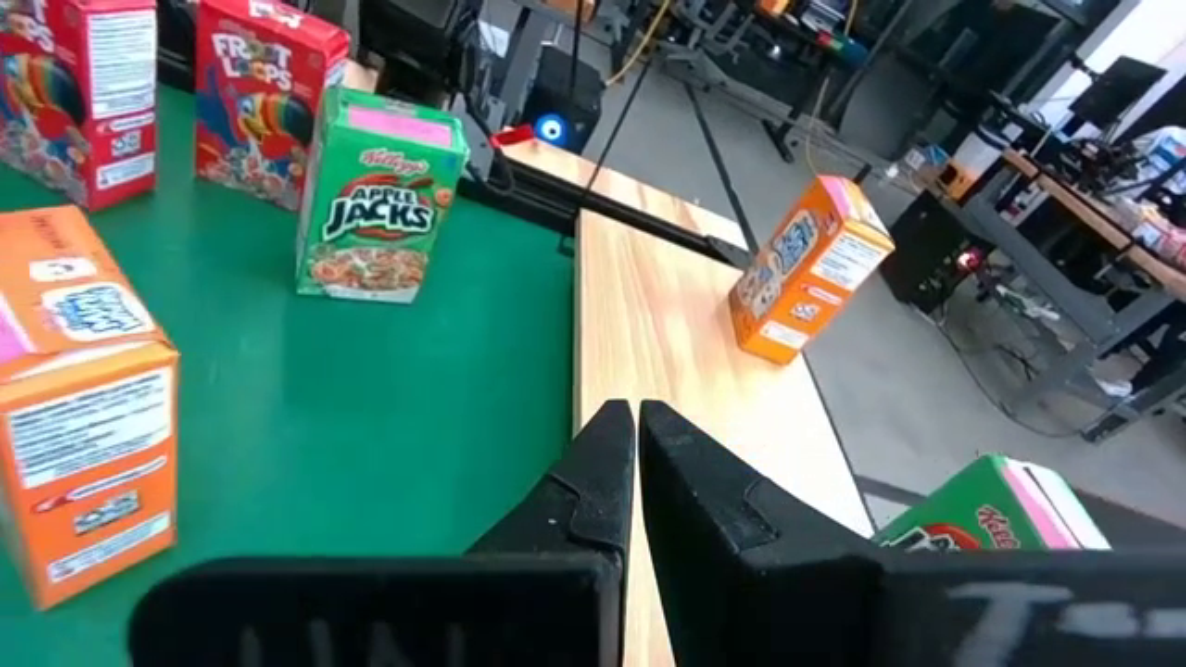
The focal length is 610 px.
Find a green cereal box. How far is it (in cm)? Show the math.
Location: (390, 158)
Opposite edges: (308, 187), (443, 219)
Apparent span = √((443 − 308)² + (219 − 187)²) = 139 px
Physical span ≈ 7.5 cm
Depth = focal length × physical span ÷ apparent span = 610 × 7.5 ÷ 139 = 32.9 cm
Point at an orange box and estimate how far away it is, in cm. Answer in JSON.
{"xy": [88, 354], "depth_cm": 15.9}
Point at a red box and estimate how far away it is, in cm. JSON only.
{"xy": [273, 49], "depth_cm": 35.4}
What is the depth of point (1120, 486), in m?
2.582
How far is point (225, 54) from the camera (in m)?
0.354
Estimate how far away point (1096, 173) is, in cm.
291.7
